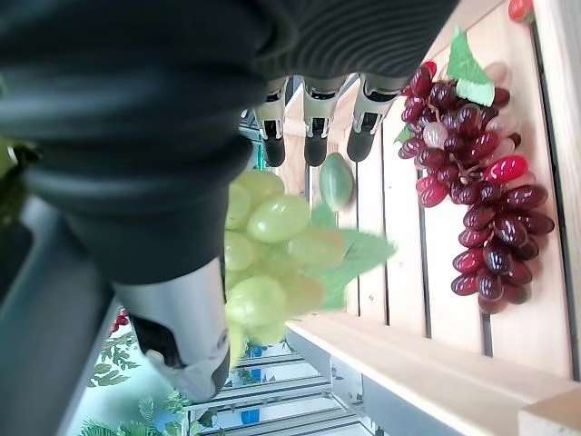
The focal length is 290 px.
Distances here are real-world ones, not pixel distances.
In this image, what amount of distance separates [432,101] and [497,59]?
6.0cm

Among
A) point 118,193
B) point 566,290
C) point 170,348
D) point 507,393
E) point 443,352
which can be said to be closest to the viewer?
point 118,193

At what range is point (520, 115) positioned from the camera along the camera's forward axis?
245mm

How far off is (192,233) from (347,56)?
2.42 inches

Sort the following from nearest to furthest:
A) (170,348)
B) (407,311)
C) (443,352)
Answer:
(170,348) → (443,352) → (407,311)

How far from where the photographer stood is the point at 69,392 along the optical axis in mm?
72

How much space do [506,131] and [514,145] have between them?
1.4 cm

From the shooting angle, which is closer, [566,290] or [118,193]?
[118,193]

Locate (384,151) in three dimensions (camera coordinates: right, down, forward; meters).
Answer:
(0.150, -0.113, 0.404)

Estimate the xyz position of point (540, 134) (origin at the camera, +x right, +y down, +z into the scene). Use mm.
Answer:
(212, -78, 231)

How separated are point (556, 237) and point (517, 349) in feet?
0.325

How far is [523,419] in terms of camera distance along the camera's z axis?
4.79 inches

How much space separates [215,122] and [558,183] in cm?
28.7

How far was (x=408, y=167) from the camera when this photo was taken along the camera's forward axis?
0.361 metres

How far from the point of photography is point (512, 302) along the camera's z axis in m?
0.241

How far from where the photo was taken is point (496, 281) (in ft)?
0.765

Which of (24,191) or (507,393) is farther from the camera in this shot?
(507,393)

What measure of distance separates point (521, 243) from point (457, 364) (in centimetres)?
11.1

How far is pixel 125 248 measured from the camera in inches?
2.39

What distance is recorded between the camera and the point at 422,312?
336 mm

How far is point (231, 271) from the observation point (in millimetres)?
119

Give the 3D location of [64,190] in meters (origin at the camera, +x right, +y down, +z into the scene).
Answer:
(-0.038, -0.007, 0.052)
